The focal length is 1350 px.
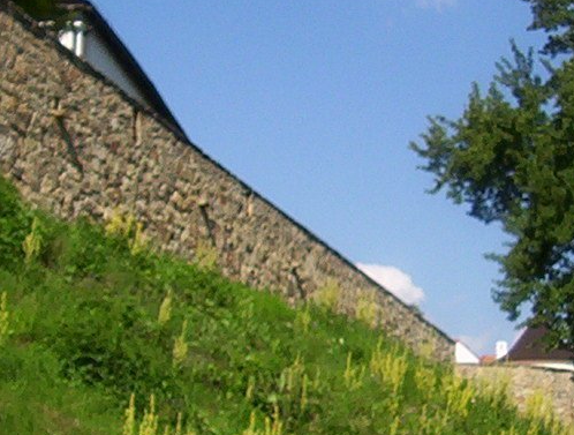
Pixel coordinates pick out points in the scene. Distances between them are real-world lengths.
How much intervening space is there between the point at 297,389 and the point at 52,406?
3.54 meters

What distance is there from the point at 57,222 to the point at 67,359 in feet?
15.5

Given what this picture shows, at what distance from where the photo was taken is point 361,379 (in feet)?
44.7

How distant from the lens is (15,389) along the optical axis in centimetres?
874

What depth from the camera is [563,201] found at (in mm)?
21253

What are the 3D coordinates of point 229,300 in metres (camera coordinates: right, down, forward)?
(-0.64, 0.93, 15.11)

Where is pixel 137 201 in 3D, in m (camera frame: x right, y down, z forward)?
(-1.89, -0.20, 17.06)

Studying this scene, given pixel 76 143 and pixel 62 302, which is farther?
pixel 76 143

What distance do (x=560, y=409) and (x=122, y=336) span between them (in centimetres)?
2095

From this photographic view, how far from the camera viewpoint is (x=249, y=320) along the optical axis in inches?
570

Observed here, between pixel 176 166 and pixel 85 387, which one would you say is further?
pixel 176 166

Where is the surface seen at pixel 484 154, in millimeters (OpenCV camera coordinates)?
(3524, -1128, 24177)

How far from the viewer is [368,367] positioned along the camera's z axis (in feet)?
48.8

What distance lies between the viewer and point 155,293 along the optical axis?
44.3 ft

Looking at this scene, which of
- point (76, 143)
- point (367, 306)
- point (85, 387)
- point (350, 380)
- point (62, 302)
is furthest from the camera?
point (367, 306)

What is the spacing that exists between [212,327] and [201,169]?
625cm

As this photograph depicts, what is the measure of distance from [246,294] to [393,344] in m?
2.18

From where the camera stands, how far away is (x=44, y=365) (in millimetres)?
9498

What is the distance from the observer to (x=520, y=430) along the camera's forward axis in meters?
14.9

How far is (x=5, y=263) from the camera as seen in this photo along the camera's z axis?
11723mm

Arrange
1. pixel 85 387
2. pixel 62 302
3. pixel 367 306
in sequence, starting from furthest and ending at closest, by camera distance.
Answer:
1. pixel 367 306
2. pixel 62 302
3. pixel 85 387

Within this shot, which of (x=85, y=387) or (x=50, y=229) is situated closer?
(x=85, y=387)

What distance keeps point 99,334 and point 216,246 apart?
877 centimetres
